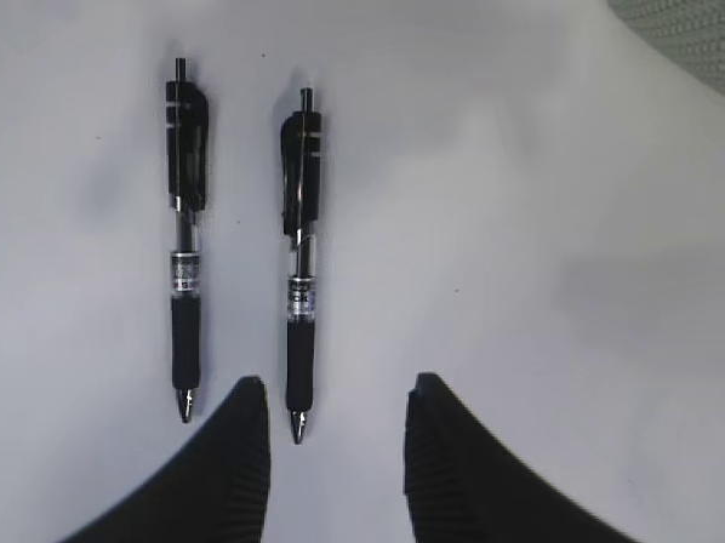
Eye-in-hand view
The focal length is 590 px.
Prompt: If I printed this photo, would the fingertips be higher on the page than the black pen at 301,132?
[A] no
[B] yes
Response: A

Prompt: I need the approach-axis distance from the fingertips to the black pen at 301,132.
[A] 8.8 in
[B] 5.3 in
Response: B

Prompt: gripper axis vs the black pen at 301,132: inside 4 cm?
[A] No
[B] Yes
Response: B

